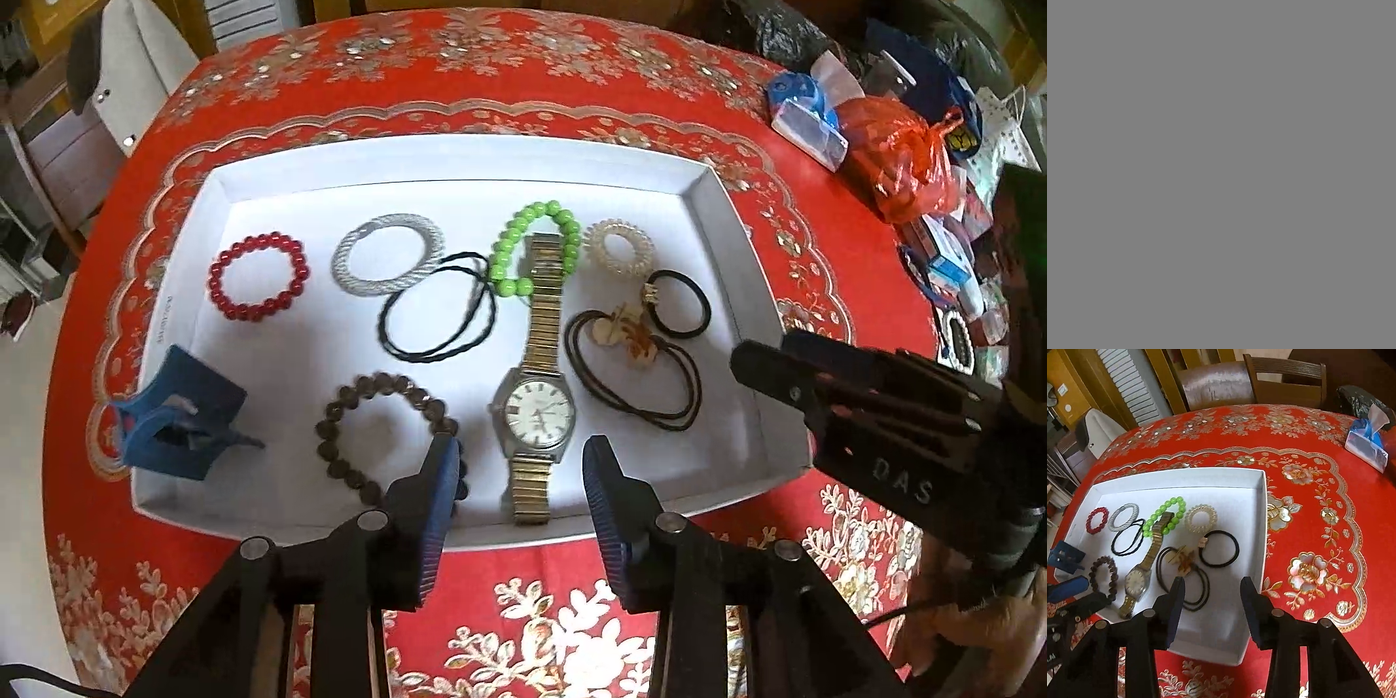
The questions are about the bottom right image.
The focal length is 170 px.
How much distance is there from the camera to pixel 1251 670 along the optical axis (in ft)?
0.370

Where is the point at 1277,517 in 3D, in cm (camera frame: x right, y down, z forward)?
(6.9, -0.8, 19.5)

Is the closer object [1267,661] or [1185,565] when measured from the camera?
[1267,661]

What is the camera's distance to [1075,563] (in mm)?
190

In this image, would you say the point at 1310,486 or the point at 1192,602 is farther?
the point at 1310,486

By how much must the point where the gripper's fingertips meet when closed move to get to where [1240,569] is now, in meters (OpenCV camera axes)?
(0.028, 0.000, 0.043)

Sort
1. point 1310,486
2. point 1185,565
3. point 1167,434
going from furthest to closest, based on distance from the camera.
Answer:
1. point 1167,434
2. point 1310,486
3. point 1185,565

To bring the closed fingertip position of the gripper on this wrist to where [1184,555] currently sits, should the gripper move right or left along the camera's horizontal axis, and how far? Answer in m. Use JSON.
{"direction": "left", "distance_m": 0.034}

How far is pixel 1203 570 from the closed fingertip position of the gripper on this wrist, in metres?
0.049

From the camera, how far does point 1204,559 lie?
0.590 feet

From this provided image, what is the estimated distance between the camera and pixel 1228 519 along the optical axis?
202 mm

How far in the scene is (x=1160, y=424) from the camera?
421mm

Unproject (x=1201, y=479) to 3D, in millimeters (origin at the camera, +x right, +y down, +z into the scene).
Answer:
(-27, -62, 227)

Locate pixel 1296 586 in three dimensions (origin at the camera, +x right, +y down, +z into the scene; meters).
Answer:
(0.080, 0.063, 0.151)

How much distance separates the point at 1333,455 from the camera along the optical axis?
0.795 feet

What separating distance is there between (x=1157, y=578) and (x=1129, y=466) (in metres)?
0.281

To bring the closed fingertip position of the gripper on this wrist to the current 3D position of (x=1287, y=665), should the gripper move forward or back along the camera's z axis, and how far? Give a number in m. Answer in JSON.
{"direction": "back", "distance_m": 0.083}

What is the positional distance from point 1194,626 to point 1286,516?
6.46 inches

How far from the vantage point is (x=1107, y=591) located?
6.89 inches

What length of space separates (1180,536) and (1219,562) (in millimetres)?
61

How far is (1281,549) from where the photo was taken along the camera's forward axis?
0.174 meters

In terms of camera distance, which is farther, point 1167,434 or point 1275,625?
point 1167,434

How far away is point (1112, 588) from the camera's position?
0.173m

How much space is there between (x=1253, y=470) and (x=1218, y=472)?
0.047m

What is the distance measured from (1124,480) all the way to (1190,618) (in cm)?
24.7

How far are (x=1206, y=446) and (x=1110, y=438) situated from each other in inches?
26.70

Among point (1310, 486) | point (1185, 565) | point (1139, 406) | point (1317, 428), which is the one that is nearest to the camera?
point (1185, 565)
